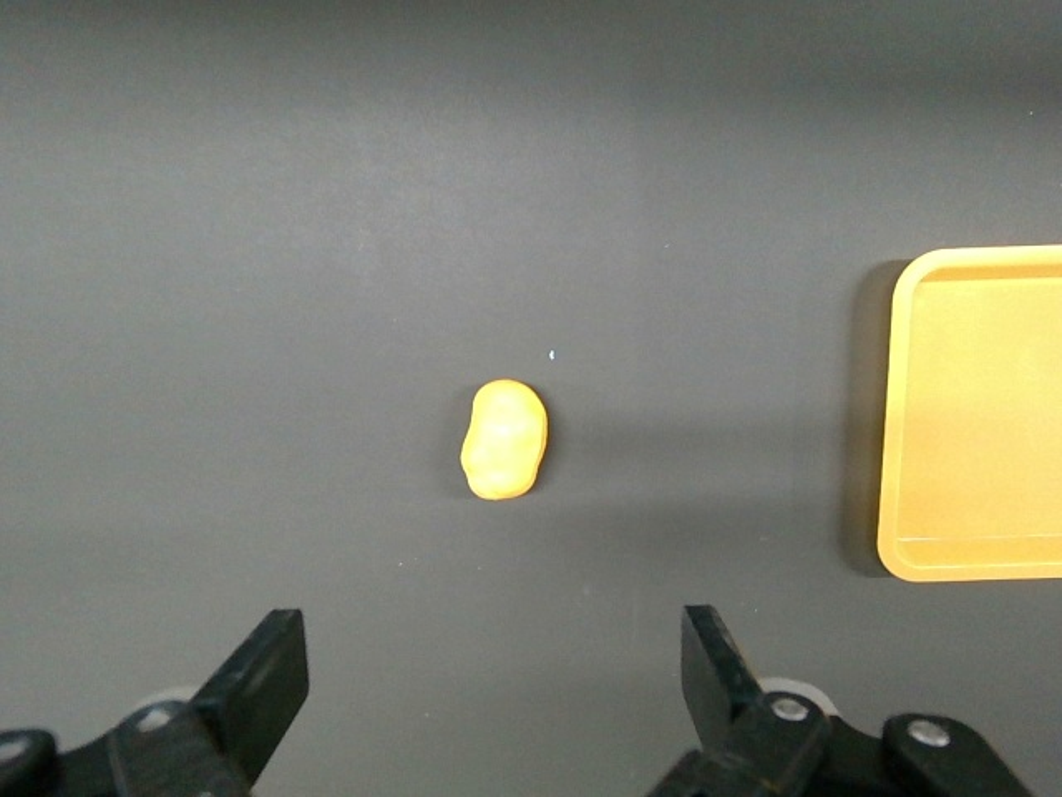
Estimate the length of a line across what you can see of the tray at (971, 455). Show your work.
Physical span: about 26.2 cm
Edges: (969, 249), (969, 578)
Span in pixels = 578 - 249 = 329 px
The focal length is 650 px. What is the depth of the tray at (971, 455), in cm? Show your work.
Distance from the camera = focal length * physical span / span in pixels = 650 * 26.2 / 329 = 51.8 cm
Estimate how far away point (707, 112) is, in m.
0.479
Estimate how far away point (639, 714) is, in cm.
57.6
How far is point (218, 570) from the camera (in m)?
0.552
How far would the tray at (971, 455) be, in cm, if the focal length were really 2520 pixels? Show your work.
Distance from the camera = focal length * physical span / span in pixels = 2520 * 26.2 / 329 = 200.7 cm
